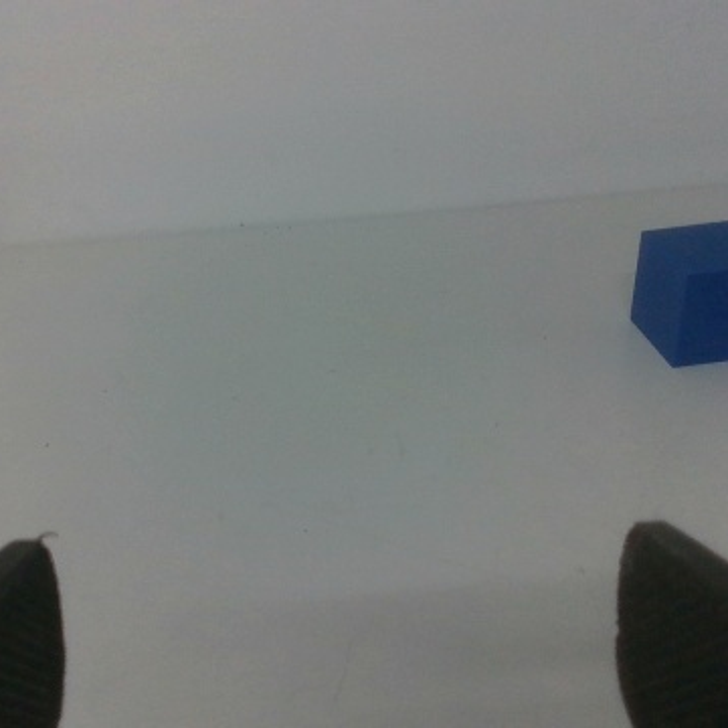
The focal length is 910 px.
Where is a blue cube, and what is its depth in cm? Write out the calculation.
Pixel: (710, 269)
Opposite edges: (703, 225), (720, 360)
Size in pixels = √((720 - 703)² + (360 - 225)²) = 136 px
True size ≈ 6.5 cm
Depth = focal length × true size / size in pixels = 910 × 6.5 / 136 = 43.5 cm
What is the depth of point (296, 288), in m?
0.533
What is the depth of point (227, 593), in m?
0.334
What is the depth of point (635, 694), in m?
0.113
